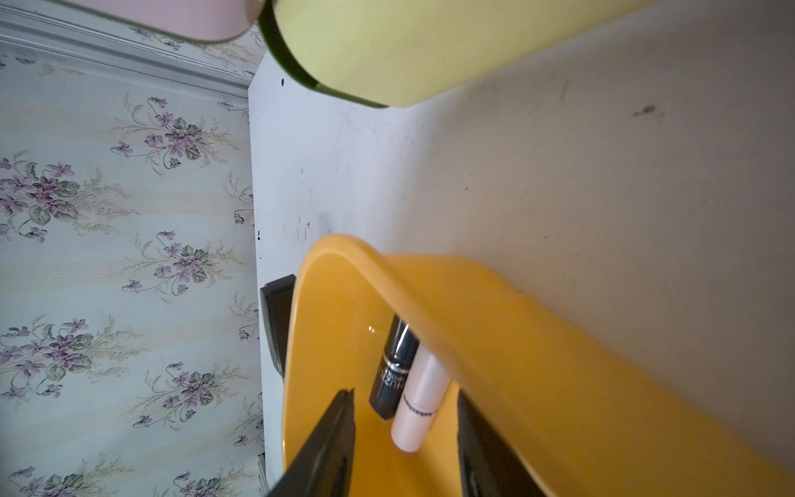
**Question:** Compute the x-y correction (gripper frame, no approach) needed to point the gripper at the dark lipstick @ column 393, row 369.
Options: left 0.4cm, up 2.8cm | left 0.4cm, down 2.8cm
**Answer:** left 0.4cm, down 2.8cm

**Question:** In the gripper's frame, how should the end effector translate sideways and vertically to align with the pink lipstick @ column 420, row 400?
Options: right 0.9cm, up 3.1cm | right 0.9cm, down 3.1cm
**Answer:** right 0.9cm, down 3.1cm

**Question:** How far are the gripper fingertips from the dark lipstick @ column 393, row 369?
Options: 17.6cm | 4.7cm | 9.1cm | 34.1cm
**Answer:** 4.7cm

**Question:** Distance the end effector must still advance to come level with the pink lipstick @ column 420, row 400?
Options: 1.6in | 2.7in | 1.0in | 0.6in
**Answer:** 1.0in

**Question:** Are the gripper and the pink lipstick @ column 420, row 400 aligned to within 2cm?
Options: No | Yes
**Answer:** No

